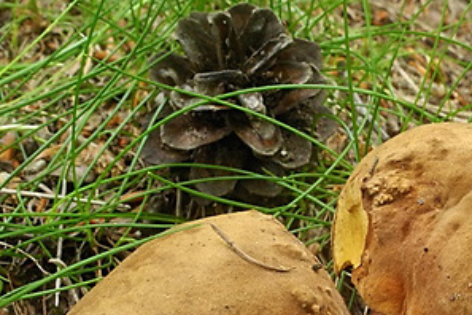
1. How far off is the pine cone at 239,104 from whoever took this picture in centimeters?
37.1 cm
2. Determine the distance from the spot at pixel 452,188 to the spot at pixel 137,220. [centimeters]
13.2 cm
3. What's the z-distance of the spot at pixel 375,199 from the camera in centimeters?
28.6 cm
4. Is the distance from the camera to the spot at pixel 213,136 greater than the distance to the spot at pixel 452,188? Answer yes or no.
Yes
